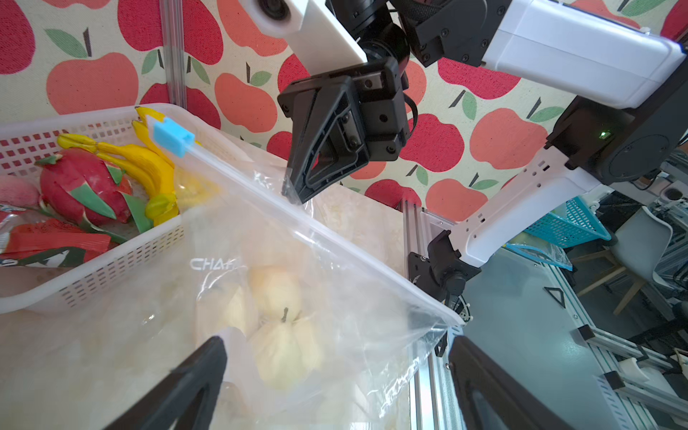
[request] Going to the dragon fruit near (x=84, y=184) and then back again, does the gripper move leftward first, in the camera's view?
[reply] yes
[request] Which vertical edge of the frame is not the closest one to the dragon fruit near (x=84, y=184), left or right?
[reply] right
